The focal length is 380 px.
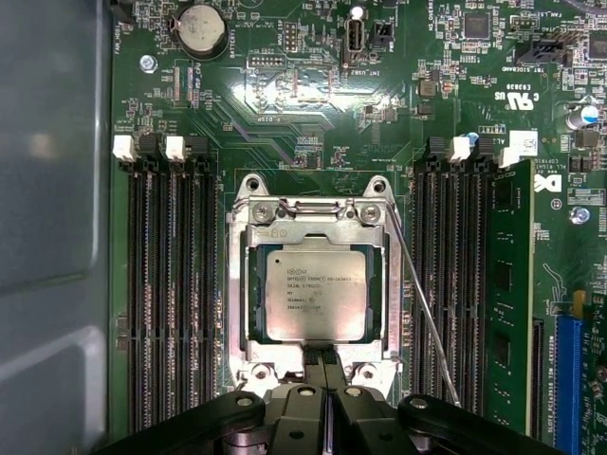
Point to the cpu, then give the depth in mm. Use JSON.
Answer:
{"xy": [315, 297], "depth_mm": 162}

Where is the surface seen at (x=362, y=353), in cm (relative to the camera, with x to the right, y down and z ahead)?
(2.7, 5.2, 16.4)

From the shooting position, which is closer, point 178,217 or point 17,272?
point 17,272

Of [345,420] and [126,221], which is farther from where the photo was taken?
[126,221]

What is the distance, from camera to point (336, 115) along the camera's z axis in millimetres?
170

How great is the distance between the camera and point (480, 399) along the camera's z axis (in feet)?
0.556

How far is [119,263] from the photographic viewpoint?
166mm

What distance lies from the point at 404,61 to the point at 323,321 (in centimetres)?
12.3

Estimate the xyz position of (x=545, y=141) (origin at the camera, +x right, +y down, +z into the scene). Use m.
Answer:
(0.114, -0.043, 0.173)

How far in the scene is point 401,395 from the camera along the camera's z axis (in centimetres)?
17.2

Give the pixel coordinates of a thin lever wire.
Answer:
(425, 304)

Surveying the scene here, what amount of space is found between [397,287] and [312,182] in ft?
0.200

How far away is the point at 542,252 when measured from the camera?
6.84 inches

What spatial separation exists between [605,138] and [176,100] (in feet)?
0.653

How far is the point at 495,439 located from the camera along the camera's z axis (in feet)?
0.285

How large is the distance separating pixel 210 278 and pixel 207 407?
0.244 feet

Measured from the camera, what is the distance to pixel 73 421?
153 mm

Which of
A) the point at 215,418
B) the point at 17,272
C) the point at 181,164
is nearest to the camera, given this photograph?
the point at 215,418

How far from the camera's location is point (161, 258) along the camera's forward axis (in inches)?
6.54
